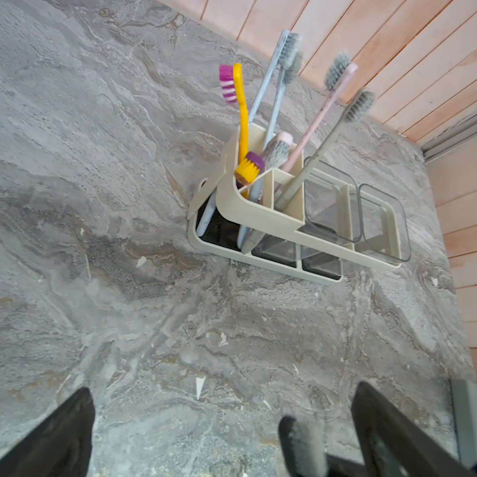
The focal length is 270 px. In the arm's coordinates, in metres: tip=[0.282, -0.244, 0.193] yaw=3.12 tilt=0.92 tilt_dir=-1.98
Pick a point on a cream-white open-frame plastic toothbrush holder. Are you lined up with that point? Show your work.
Cream-white open-frame plastic toothbrush holder: at (281, 224)
Where the gripper would land if lowered straight down: (136, 368)
Error right in the image ≈ 0.093 m
Error up in the image ≈ 0.109 m
Image right, in the arm's axes = (cos(yaw), sin(yaw)) = (cos(3.12), sin(3.12)) = (-1.000, 0.022)
Image up, in the arm's axes = (-sin(yaw), cos(yaw)) = (-0.022, -1.000)
Move = error right · image right + error up · image up = 0.093 · (-1.000, 0.022) + 0.109 · (-0.022, -1.000) = (-0.095, -0.107) m
Target = tip + move = (0.282, -0.244) + (-0.095, -0.107) = (0.187, -0.351) m
Distance to move = √((-0.095)² + (-0.107)²) = 0.143 m
Lined up (within 0.02 m)? 0.143 ≥ 0.02, so no
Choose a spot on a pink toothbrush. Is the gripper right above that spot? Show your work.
Pink toothbrush: at (342, 72)
Where the gripper would land if lowered straight down: (136, 368)
Error right in the image ≈ 0.084 m
Error up in the image ≈ 0.178 m
Image right, in the arm's axes = (cos(yaw), sin(yaw)) = (cos(3.12), sin(3.12)) = (-1.000, 0.022)
Image up, in the arm's axes = (-sin(yaw), cos(yaw)) = (-0.022, -1.000)
Move = error right · image right + error up · image up = 0.084 · (-1.000, 0.022) + 0.178 · (-0.022, -1.000) = (-0.088, -0.176) m
Target = tip + move = (0.282, -0.244) + (-0.088, -0.176) = (0.194, -0.420) m
Distance to move = √((-0.088)² + (-0.176)²) = 0.197 m
Lined up (within 0.02 m)? 0.197 ≥ 0.02, so no
